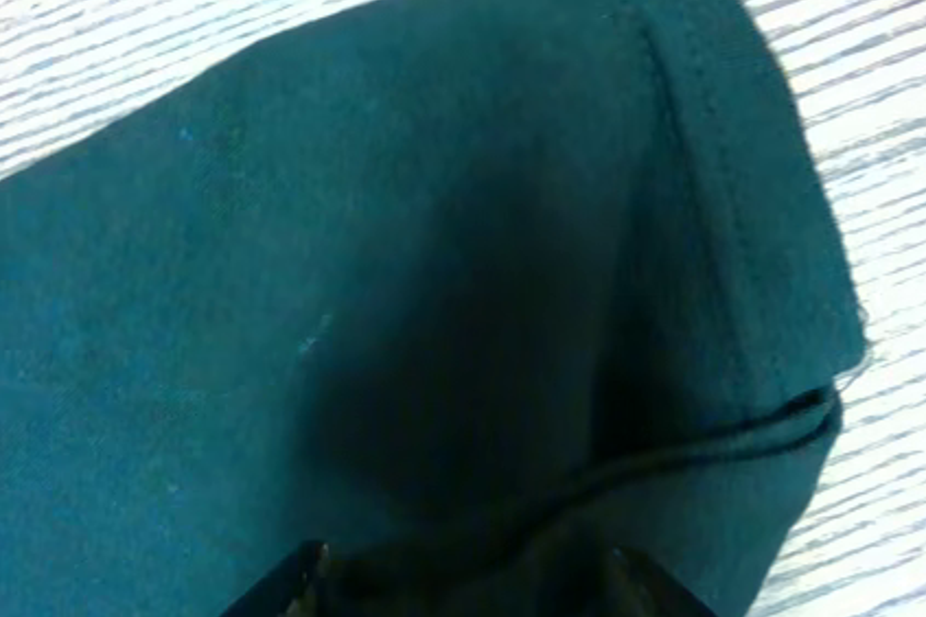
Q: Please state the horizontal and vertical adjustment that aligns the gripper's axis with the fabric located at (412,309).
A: 0.9 cm to the left; 2.2 cm up
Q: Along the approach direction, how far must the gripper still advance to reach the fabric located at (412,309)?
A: 3.9 cm
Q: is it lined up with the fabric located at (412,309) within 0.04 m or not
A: Yes
